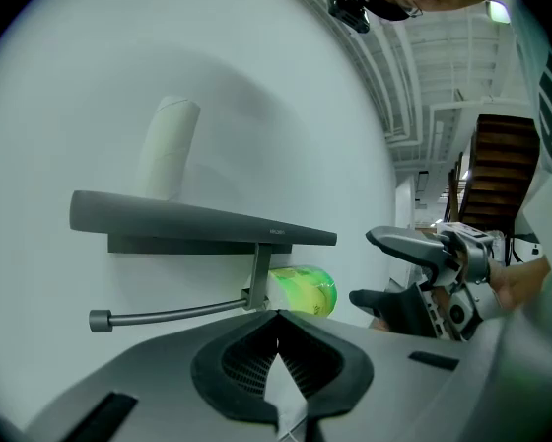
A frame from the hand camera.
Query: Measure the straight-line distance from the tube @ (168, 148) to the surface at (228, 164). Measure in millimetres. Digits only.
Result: 103
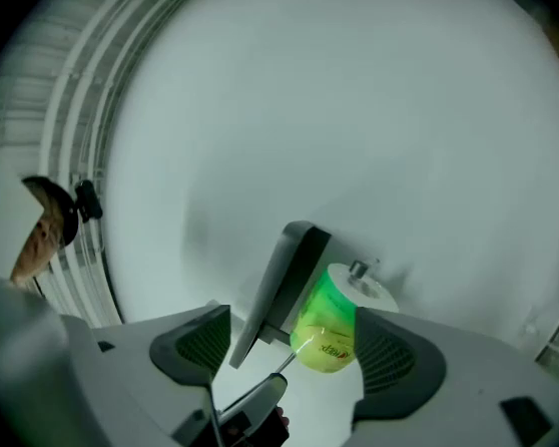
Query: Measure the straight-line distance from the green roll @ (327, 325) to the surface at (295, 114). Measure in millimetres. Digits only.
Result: 287
